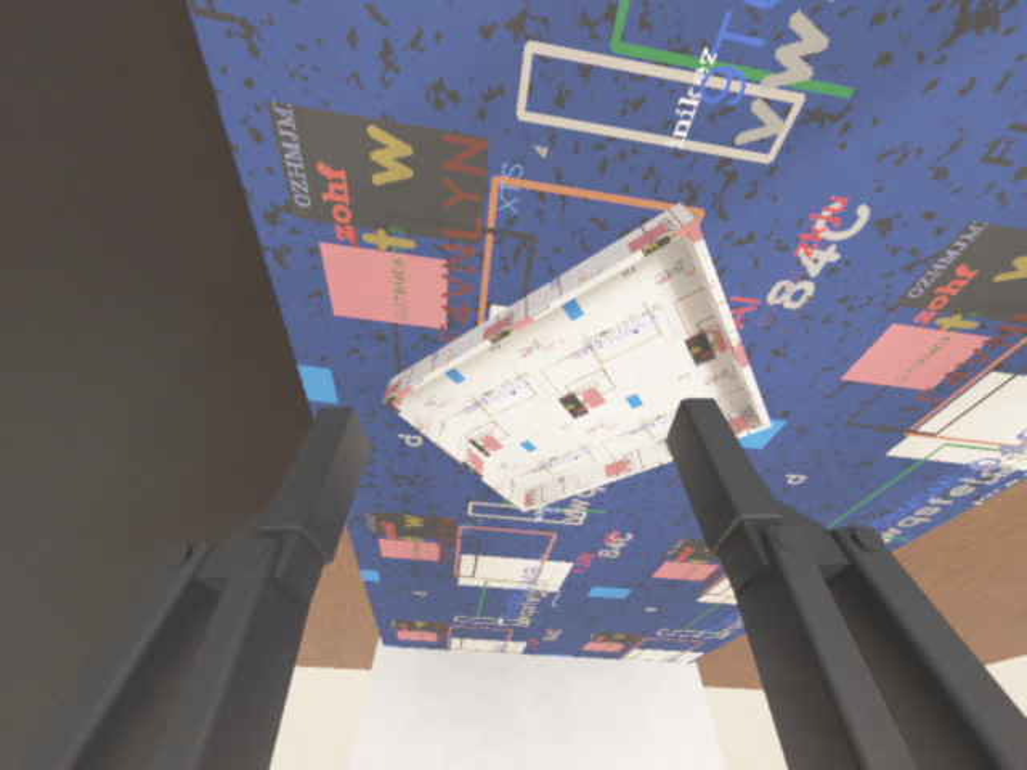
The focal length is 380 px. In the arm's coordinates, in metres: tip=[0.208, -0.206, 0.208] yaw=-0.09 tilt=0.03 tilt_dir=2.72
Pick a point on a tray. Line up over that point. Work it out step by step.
Tray: pixel (588, 369)
Going straight down, the gripper lands at: (518, 248)
Gap right in the picture ≈ 0.046 m
Gap up in the picture ≈ -0.083 m
Picture right, in the arm's axes = (cos(yaw), sin(yaw)) = (cos(-0.09), sin(-0.09)) = (0.996, -0.090)
Picture up, in the arm's axes = (-sin(yaw), cos(yaw)) = (0.090, 0.996)
Move = gap right × picture right + gap up × picture up = 0.046 × (0.996, -0.090) + (-0.083) × (0.090, 0.996) = (0.038, -0.087) m
Target = tip + move = (0.208, -0.206) + (0.038, -0.087) = (0.246, -0.293) m
Length of the move = √(0.038² + (-0.087)²) = 0.095 m
Already lined up (within 0.02 m)? 0.095 ≥ 0.02, so no
